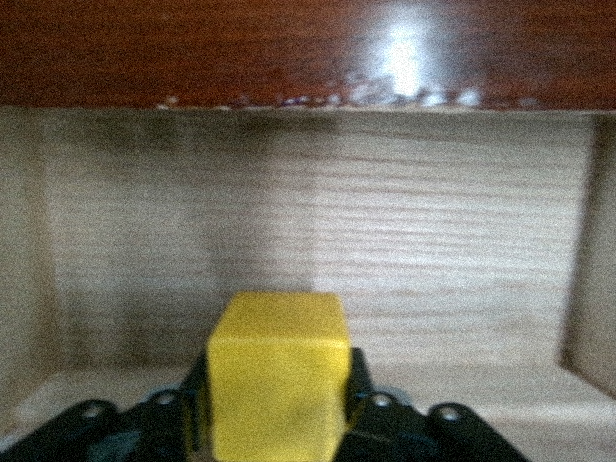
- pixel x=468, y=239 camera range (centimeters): 20.7
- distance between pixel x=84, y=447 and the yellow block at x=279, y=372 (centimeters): 5.9
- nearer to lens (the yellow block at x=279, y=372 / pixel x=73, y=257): yellow block at x=279, y=372
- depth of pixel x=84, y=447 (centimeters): 9.9
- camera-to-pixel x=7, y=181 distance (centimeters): 16.5
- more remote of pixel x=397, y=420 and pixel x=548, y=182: pixel x=548, y=182
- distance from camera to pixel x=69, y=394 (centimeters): 18.4
